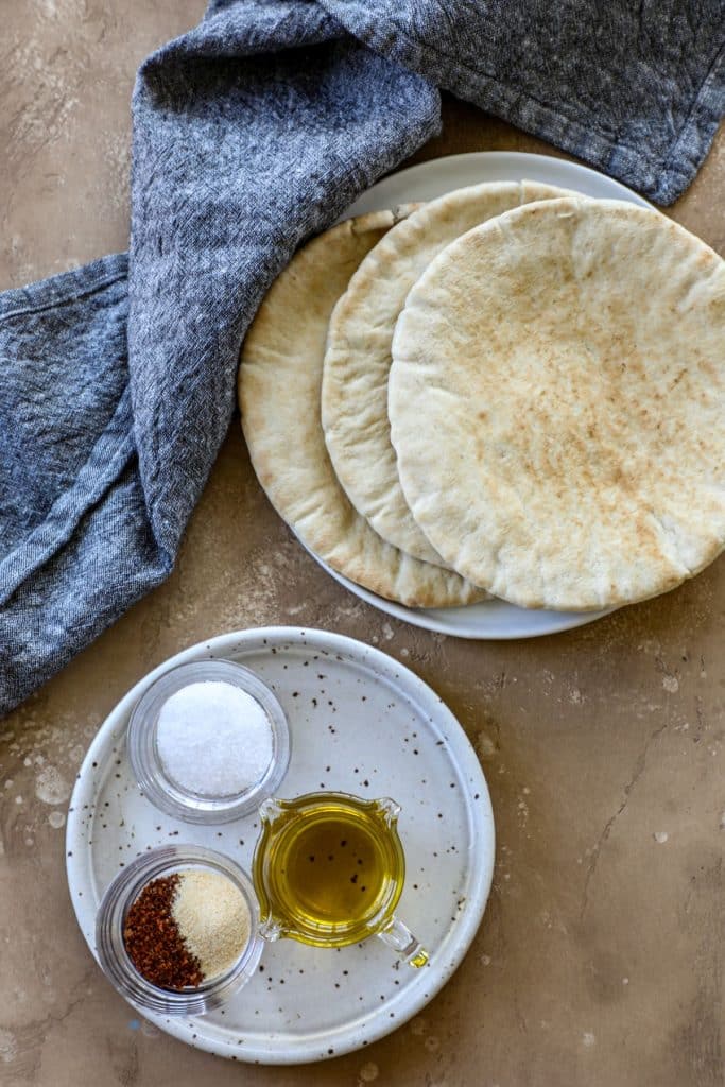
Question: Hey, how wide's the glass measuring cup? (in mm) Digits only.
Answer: 76

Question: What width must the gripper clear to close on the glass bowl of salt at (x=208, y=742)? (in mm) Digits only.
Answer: 68

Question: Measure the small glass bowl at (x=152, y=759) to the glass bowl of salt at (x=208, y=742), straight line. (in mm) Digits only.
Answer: 26

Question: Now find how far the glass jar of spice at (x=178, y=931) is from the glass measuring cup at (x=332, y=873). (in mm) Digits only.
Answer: 68

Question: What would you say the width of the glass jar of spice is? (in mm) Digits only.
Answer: 71

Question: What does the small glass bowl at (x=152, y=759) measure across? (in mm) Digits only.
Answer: 68

